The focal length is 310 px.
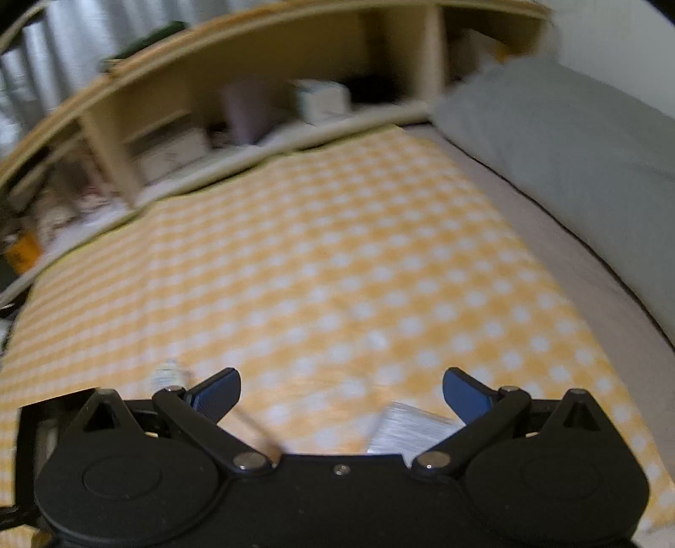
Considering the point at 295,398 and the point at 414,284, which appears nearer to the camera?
the point at 295,398

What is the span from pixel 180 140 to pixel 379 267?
52.9 cm

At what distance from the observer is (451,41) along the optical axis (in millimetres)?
602

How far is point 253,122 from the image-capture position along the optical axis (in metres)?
0.57

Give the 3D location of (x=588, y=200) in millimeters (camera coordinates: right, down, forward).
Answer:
(317, -120, 306)

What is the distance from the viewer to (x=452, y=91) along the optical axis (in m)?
0.50

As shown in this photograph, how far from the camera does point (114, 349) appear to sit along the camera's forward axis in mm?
354

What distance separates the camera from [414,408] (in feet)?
0.85

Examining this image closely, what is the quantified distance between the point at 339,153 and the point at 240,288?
0.32 m

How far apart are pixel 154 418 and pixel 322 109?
65.7 cm

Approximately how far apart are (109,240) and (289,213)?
0.40 m

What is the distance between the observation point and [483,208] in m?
0.41

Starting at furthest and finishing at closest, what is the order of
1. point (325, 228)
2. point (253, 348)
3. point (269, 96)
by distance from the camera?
1. point (269, 96)
2. point (325, 228)
3. point (253, 348)

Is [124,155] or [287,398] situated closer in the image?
[287,398]

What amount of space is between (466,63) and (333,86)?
1.236 ft

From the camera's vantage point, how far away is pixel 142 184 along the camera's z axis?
1.884 ft

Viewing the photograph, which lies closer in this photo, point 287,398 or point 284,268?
point 287,398

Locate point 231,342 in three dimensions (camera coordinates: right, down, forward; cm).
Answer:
(-13.0, 5.8, 34.2)

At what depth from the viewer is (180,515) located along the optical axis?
3.7 centimetres

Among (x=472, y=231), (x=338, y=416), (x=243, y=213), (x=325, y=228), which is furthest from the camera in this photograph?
(x=243, y=213)

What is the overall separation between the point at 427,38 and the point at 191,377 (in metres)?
0.73

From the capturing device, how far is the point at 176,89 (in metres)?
0.50

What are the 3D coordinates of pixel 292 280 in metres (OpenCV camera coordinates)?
(-0.064, -0.015, 0.378)
